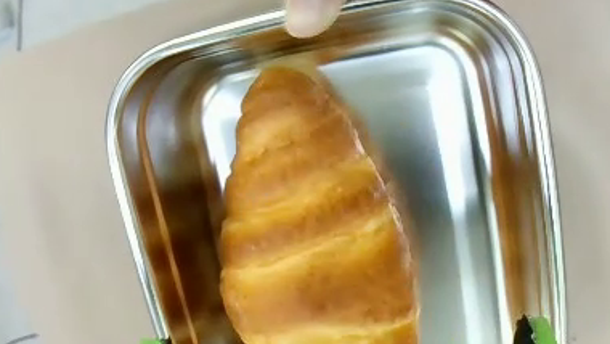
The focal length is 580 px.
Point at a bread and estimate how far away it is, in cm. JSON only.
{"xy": [317, 253], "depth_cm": 18.0}
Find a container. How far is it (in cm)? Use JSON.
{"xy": [148, 198], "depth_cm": 18.5}
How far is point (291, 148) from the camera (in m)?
0.180
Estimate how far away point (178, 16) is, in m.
0.214
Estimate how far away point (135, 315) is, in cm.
24.9
